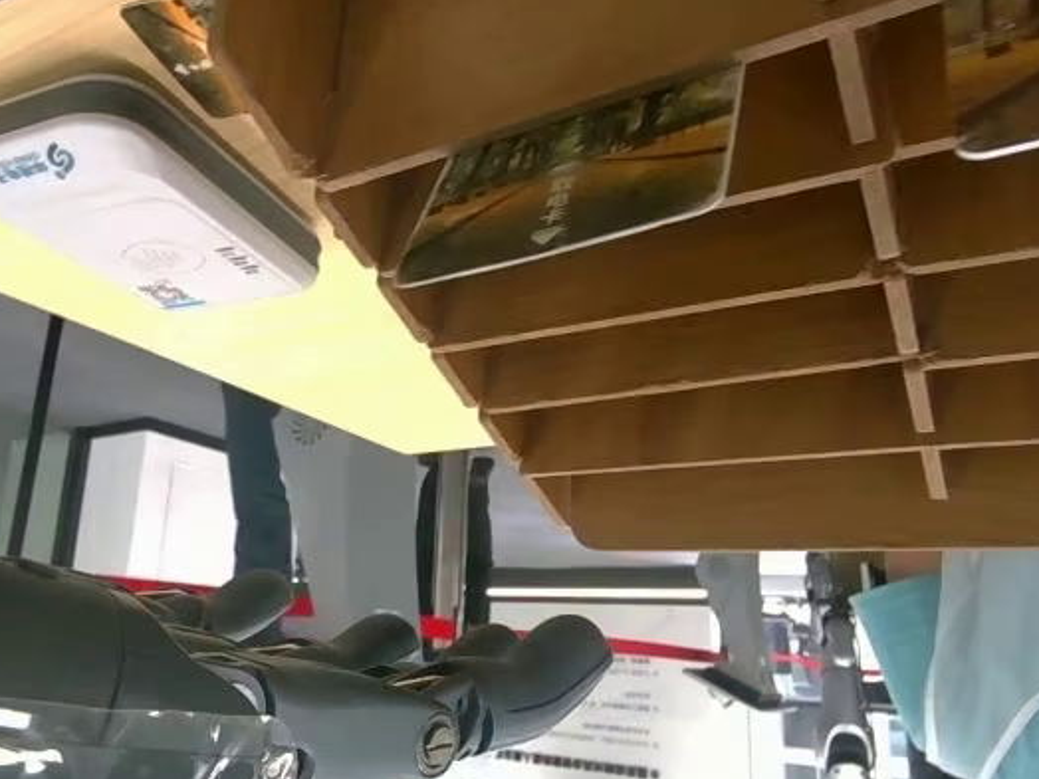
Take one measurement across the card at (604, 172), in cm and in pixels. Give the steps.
True span ≈ 5.3 cm
Edges: (419, 226), (733, 135)
Span in the image = √((733 - 419)² + (226 - 135)²) = 327 px
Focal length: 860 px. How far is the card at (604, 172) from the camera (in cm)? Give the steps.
Depth = focal length · true span / span in the image = 860 · 5.3 / 327 = 13.9 cm
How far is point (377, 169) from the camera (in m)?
0.172
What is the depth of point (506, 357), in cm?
22.5
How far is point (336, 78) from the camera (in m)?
0.188
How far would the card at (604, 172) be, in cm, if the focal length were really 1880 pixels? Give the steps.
Depth = focal length · true span / span in the image = 1880 · 5.3 / 327 = 30.5 cm
